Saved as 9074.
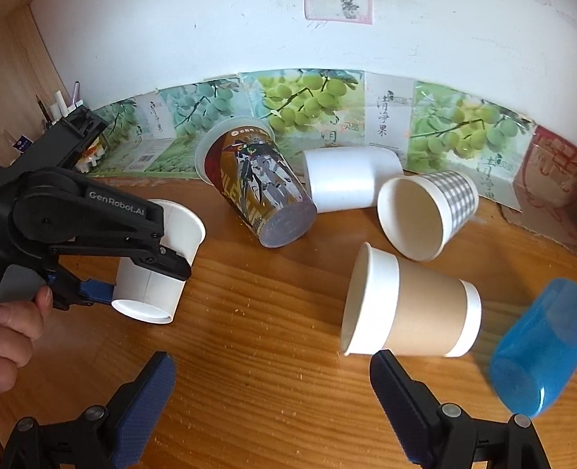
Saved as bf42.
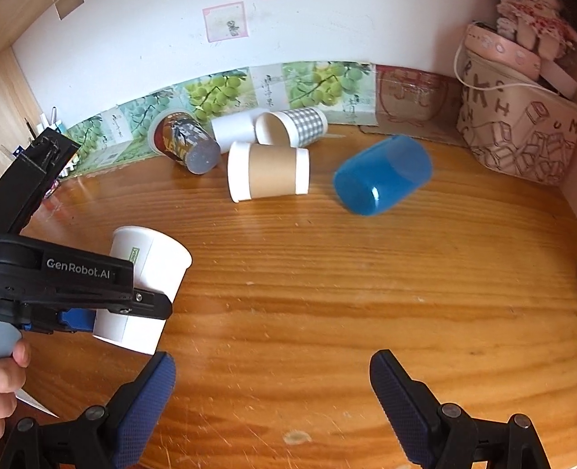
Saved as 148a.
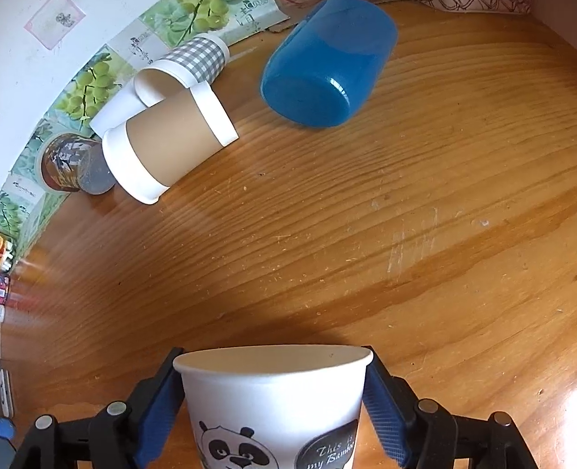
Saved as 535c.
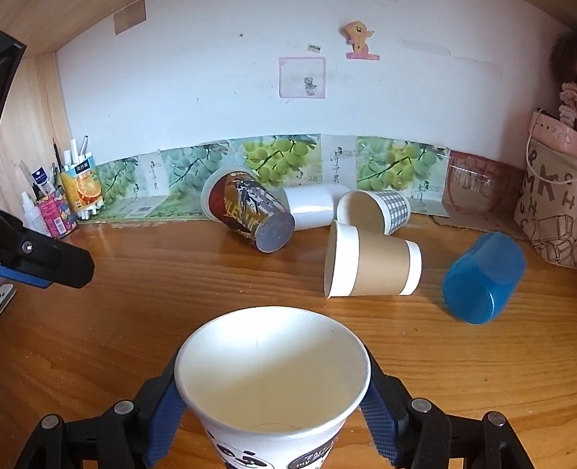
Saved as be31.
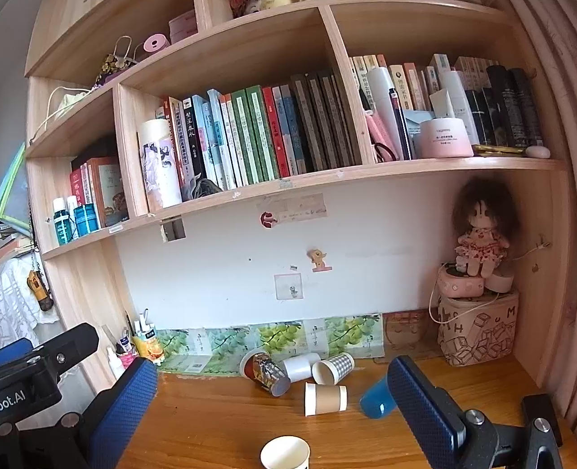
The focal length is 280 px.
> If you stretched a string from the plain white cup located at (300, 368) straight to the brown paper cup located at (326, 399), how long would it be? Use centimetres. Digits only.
14.1
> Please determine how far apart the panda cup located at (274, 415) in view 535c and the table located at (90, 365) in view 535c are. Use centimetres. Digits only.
20.8
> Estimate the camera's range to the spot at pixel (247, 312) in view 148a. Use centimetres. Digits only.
14.6
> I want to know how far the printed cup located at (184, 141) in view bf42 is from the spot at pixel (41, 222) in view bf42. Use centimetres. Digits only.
39.1
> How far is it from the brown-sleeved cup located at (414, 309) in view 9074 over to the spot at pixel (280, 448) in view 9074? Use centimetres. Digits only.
12.3
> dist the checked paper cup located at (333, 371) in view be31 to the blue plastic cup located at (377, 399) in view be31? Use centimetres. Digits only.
13.4
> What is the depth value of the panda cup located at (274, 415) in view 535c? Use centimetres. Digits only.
10.6
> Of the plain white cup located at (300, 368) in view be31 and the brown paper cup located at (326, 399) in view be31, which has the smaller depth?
brown paper cup
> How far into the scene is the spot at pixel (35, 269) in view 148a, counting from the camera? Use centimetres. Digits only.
29.9
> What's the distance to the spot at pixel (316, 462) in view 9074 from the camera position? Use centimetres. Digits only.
13.3
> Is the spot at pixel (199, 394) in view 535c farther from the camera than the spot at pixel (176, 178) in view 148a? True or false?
false
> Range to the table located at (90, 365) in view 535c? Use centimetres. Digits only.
19.3
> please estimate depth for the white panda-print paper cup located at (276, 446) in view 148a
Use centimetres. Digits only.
6.0
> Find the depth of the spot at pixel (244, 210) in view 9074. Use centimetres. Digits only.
22.6
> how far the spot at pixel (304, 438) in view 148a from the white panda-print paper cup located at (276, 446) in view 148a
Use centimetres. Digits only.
0.8
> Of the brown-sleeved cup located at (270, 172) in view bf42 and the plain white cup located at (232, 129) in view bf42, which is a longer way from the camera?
plain white cup
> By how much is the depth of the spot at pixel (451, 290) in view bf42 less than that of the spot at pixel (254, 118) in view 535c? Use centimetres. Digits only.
21.6
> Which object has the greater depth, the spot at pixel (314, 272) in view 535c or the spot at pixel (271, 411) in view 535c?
spot at pixel (314, 272) in view 535c
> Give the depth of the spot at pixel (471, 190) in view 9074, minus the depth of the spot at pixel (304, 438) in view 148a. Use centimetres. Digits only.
15.0
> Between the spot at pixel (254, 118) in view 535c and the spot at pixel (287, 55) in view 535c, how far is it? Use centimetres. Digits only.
12.3
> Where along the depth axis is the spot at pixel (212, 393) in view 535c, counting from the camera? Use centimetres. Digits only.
9.3
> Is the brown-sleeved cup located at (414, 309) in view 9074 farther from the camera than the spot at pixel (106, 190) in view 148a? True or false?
false
